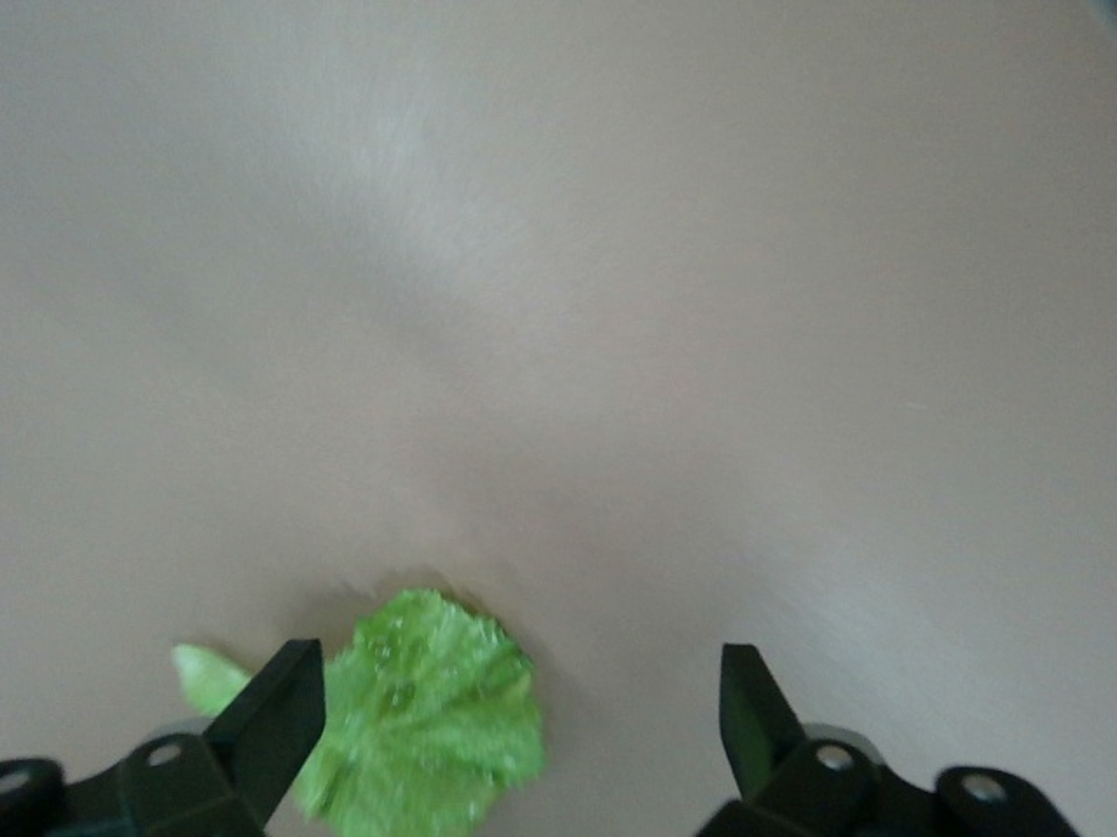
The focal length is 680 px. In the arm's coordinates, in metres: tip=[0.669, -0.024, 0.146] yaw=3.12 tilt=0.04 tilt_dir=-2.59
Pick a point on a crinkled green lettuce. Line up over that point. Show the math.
Crinkled green lettuce: pixel (431, 731)
Spot straight below the gripper: (530, 540)
Offset right in the picture ~ -0.047 m
Offset up in the picture ~ -0.086 m
Picture right, in the arm's axes = (cos(yaw), sin(yaw)) = (cos(3.12), sin(3.12)) = (-1.000, 0.022)
Picture up, in the arm's axes = (-sin(yaw), cos(yaw)) = (-0.022, -1.000)
Move = offset right * picture right + offset up * picture up = -0.047 * (-1.000, 0.022) + (-0.086) * (-0.022, -1.000) = (0.049, 0.085) m
Goal = tip + move = (0.669, -0.024) + (0.049, 0.085) = (0.718, 0.061) m
Length of the move = sqrt(0.049**2 + 0.085**2) = 0.098 m
Lined up before moving (within 0.02 m)? 0.098 >= 0.02, so no
